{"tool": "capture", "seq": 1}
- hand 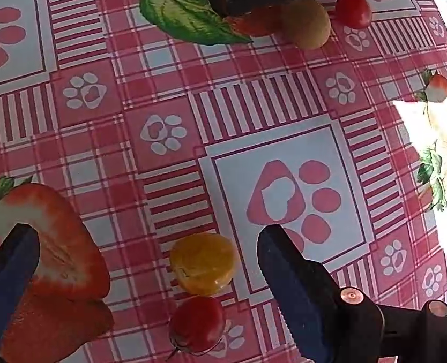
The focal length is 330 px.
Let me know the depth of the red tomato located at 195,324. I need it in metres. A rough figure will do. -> 0.12 m
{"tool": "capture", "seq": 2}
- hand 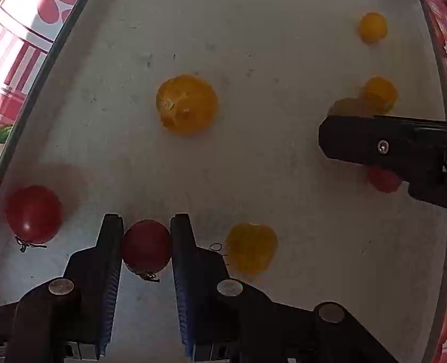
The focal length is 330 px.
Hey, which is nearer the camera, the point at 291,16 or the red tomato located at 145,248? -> The red tomato located at 145,248
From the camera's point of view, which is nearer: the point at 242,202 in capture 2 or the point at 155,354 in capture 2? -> The point at 155,354 in capture 2
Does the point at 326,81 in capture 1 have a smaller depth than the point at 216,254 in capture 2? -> No
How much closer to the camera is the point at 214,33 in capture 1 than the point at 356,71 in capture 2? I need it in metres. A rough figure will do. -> 0.03 m
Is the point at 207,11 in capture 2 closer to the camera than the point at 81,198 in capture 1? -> No
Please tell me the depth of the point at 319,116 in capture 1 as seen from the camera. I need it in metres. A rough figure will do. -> 0.16 m
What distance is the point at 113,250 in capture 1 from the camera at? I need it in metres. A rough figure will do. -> 0.13 m
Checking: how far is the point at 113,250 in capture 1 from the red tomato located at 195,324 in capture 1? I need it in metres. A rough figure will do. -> 0.04 m
